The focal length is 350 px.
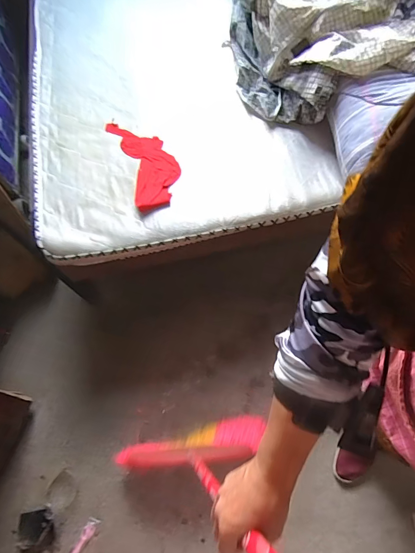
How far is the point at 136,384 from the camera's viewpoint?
1130 millimetres

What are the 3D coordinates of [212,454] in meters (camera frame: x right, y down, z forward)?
(0.015, 0.483, 0.913)

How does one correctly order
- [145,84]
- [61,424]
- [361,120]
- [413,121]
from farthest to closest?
1. [145,84]
2. [61,424]
3. [361,120]
4. [413,121]

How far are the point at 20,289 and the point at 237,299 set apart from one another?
739mm

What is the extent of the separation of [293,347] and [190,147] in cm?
93.6

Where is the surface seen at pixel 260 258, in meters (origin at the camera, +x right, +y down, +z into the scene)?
(0.189, -0.057, 1.213)

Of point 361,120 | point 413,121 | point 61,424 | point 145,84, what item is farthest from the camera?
point 145,84

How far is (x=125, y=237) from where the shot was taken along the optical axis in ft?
3.22

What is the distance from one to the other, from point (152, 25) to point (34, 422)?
1.48 meters

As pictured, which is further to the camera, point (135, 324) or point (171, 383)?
point (135, 324)

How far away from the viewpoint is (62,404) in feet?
3.69

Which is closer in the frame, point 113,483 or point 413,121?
point 413,121

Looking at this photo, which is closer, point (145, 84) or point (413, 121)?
point (413, 121)

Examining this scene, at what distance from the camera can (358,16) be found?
1.00 metres

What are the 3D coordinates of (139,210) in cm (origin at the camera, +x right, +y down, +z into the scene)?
(-18.0, -17.4, 100.2)

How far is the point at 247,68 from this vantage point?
1.22m

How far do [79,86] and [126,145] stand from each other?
33.7 cm

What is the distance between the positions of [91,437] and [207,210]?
0.76 m

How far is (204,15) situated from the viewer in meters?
1.43

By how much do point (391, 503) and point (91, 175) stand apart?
1257mm

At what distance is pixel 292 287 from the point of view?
1218 mm

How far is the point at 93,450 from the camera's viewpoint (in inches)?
41.35

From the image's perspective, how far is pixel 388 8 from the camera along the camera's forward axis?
1.00 meters
